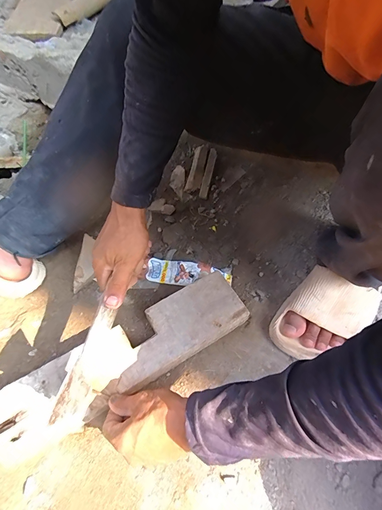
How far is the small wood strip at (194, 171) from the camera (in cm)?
70.2
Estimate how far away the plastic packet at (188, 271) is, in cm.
58.8
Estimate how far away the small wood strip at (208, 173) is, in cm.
69.6
